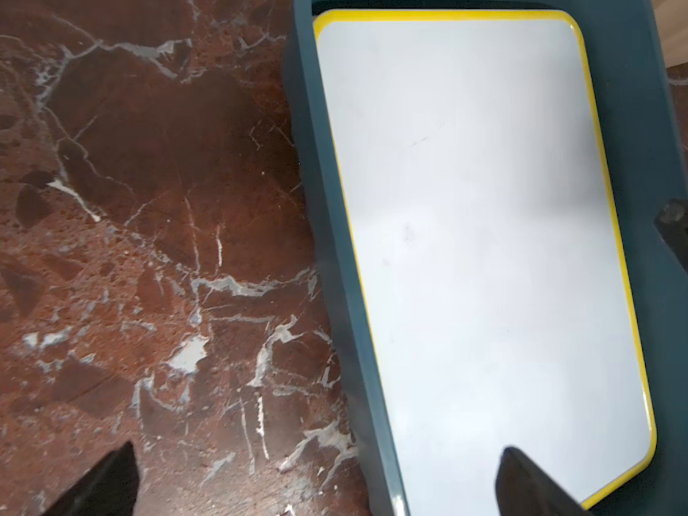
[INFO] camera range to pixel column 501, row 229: 26.9 centimetres
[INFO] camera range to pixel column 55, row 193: 18.4 centimetres
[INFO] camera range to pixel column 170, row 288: 20.6 centimetres
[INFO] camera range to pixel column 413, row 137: 23.3 centimetres
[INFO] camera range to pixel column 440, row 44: 24.2 centimetres
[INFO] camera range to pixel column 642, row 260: 31.6 centimetres
